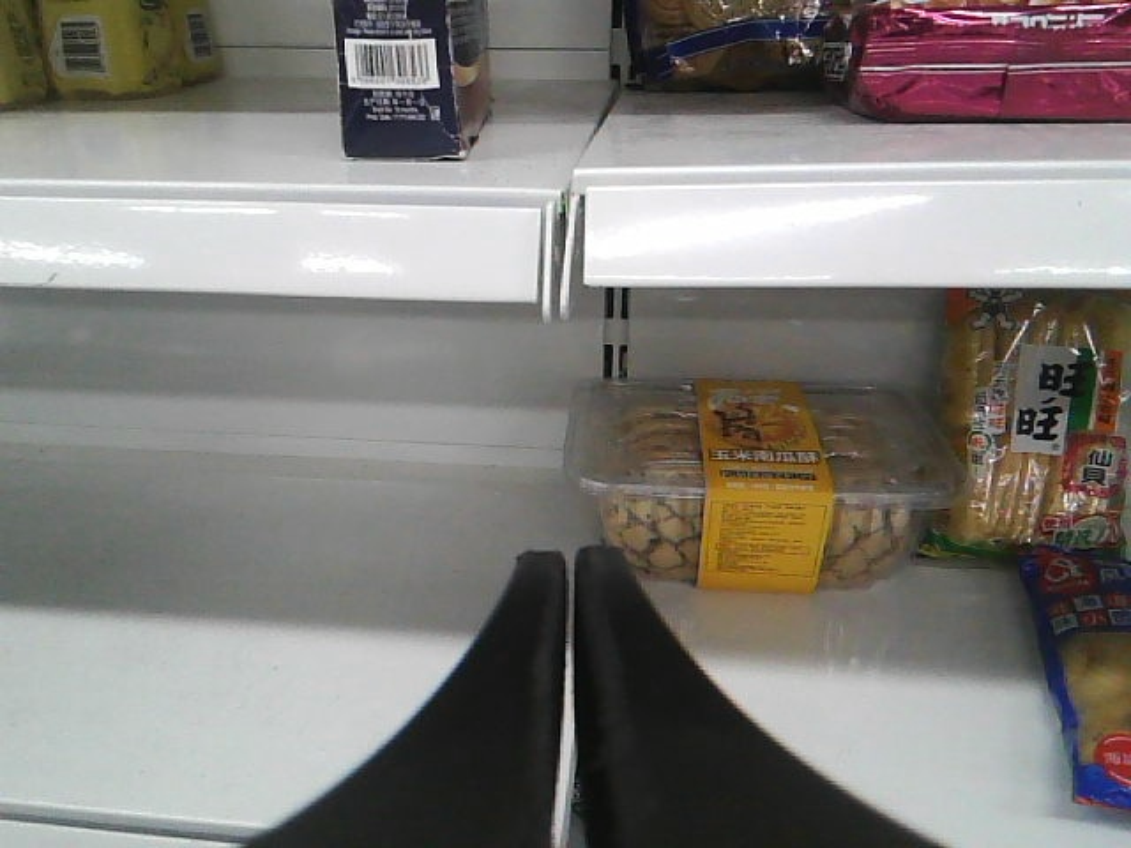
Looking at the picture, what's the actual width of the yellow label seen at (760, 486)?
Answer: Approx. 7.4cm.
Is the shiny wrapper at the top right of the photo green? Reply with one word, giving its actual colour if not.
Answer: Pink
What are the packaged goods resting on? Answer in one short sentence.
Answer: They are resting on glossy white shelves.
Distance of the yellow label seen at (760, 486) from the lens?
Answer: Approx. 51.6cm.
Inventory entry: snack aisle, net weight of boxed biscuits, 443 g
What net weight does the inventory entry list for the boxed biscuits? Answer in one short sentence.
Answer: The entry lists a net weight of 443 g.
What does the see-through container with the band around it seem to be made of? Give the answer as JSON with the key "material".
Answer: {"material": "clear plastic"}
